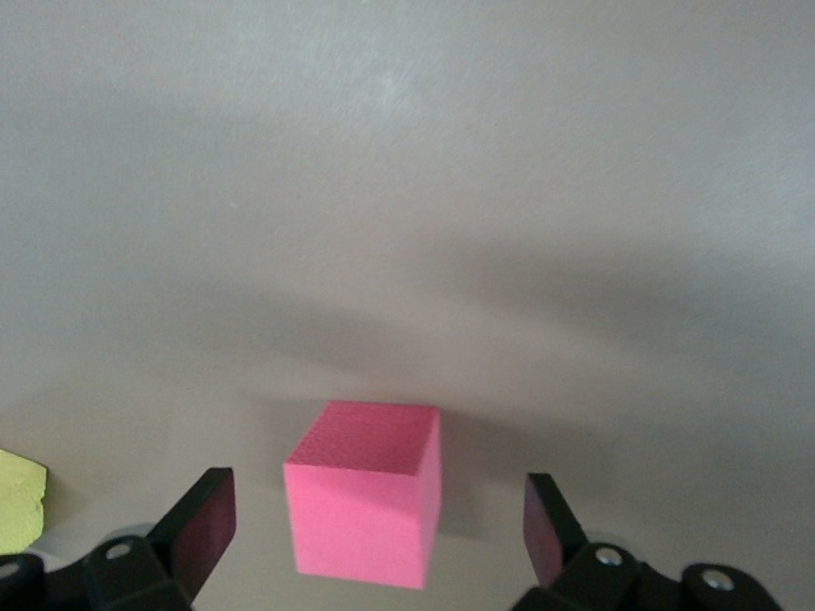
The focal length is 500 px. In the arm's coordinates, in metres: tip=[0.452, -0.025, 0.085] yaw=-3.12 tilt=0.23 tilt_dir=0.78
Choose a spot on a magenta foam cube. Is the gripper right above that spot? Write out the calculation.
Magenta foam cube: pixel (363, 471)
Spot straight below the gripper: (422, 387)
Error right in the image ≈ -0.017 m
Error up in the image ≈ -0.016 m
Image right, in the arm's axes = (cos(yaw), sin(yaw)) = (cos(-3.12), sin(-3.12)) = (-1.000, -0.022)
Image up, in the arm's axes = (-sin(yaw), cos(yaw)) = (0.022, -1.000)
Move = error right · image right + error up · image up = -0.017 · (-1.000, -0.022) + (-0.016) · (0.022, -1.000) = (0.017, 0.016) m
Target = tip + move = (0.452, -0.025) + (0.017, 0.016) = (0.469, -0.009) m
Distance to move = √(0.017² + 0.016²) = 0.023 m
Lined up (within 0.02 m)? 0.023 ≥ 0.02, so no
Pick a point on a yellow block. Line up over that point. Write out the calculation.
Yellow block: pixel (21, 474)
Spot straight below the gripper: (422, 387)
Error right in the image ≈ -0.260 m
Error up in the image ≈ -0.071 m
Image right, in the arm's axes = (cos(yaw), sin(yaw)) = (cos(-3.12), sin(-3.12)) = (-1.000, -0.022)
Image up, in the arm's axes = (-sin(yaw), cos(yaw)) = (0.022, -1.000)
Move = error right · image right + error up · image up = -0.260 · (-1.000, -0.022) + (-0.071) · (0.022, -1.000) = (0.258, 0.077) m
Target = tip + move = (0.452, -0.025) + (0.258, 0.077) = (0.710, 0.052) m
Distance to move = √(0.258² + 0.077²) = 0.269 m
Already lined up (within 0.02 m)? 0.269 ≥ 0.02, so no
